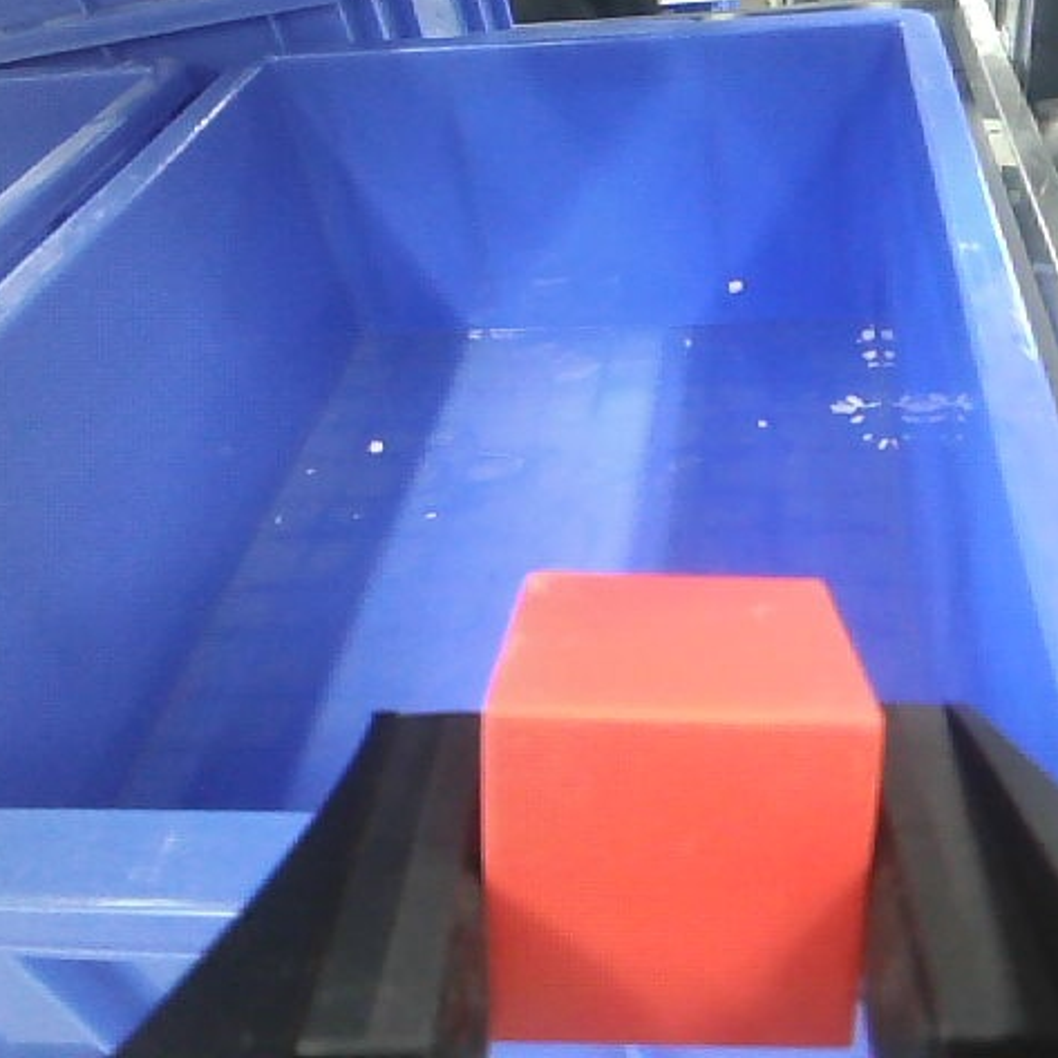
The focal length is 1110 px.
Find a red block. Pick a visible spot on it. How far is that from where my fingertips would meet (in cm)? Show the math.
Where the fingertips would meet: at (673, 758), depth ≈ 12.0 cm
Red block: at (683, 788), depth ≈ 9.3 cm
Ahead = object depth - fingertip depth = 9.3 - 12.0 = -2.7 cm
Right of the fingertips ≈ 0.1 cm
Down from the fingertips ≈ -0.4 cm
Distance = √(ahead² + right² + down²) = √((-2.7)² + 0.1² + (-0.4)²) = 2.7 cm
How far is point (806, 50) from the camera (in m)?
0.560
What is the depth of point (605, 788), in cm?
9.3
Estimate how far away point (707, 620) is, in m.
0.106
